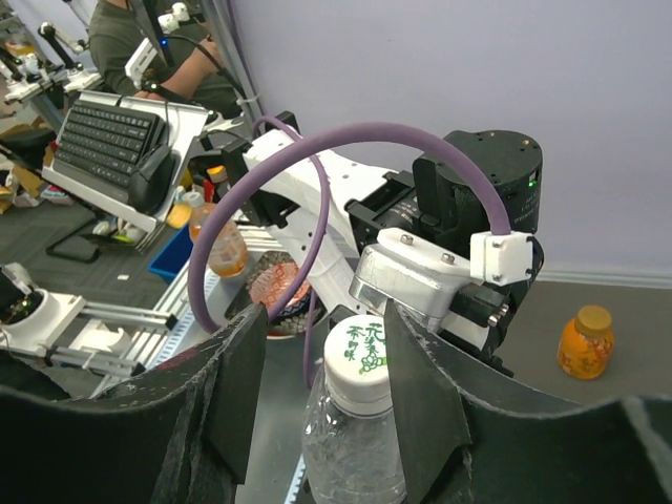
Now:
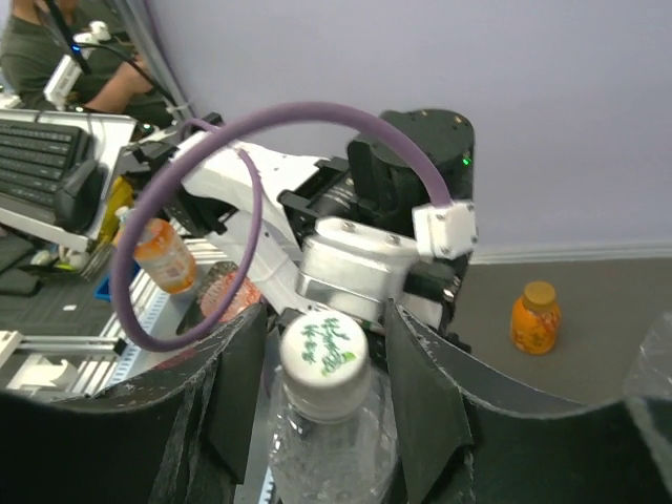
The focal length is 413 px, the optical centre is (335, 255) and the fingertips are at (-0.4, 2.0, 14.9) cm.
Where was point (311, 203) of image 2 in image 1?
[377, 215]
